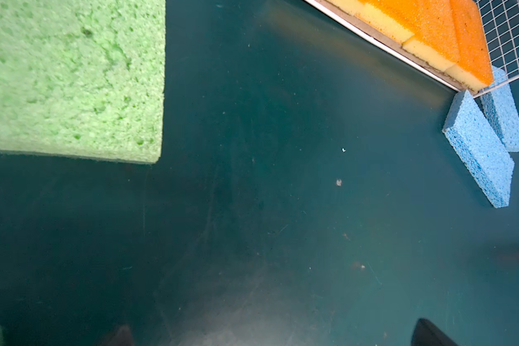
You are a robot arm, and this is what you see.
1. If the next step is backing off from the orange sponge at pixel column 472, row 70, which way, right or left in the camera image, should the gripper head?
Left
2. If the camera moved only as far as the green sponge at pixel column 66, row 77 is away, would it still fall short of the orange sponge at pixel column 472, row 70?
Yes
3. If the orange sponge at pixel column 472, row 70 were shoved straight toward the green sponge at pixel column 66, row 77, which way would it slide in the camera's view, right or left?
Left
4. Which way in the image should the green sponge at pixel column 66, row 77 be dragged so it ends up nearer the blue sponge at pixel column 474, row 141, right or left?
Right
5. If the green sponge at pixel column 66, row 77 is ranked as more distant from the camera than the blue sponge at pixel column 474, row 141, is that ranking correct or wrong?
Wrong
